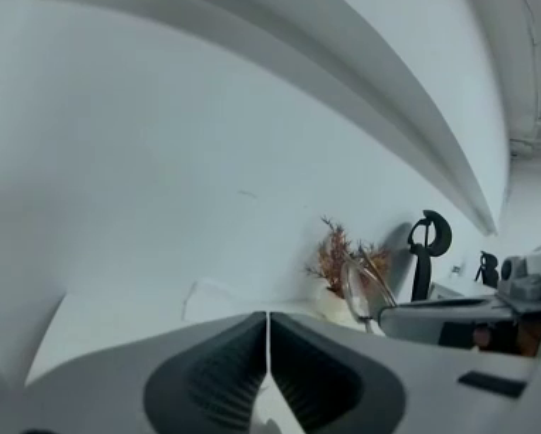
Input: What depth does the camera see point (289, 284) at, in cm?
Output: 60.1 centimeters
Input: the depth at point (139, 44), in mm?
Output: 290 millimeters
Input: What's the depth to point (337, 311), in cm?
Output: 53.8 centimeters
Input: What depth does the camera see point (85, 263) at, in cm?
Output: 33.9 centimeters
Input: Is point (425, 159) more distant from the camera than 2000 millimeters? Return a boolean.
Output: false
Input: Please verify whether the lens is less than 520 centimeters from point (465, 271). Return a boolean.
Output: true
